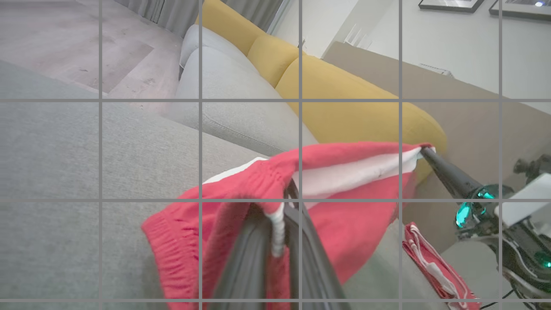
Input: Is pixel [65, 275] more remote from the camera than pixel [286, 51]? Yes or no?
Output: No
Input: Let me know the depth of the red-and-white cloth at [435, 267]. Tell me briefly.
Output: 376 mm.
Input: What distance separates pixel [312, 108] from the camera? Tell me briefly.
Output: I'd say 1129 mm.
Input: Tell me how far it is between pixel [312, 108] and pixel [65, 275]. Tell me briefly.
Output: Estimated: 1125 mm.
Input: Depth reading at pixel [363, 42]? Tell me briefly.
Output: Roughly 1742 mm from the viewpoint.
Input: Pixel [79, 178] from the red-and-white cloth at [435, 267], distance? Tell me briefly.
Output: The distance is about 529 mm.
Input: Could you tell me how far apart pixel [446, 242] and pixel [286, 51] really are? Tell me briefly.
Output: Looks like 1574 mm.
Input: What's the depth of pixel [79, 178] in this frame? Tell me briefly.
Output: 163 mm from the camera.
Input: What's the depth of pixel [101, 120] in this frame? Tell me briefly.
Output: I'd say 238 mm.
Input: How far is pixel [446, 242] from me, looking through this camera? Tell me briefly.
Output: The depth is 876 mm.
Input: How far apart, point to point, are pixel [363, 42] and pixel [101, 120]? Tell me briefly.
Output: About 2024 mm apart.
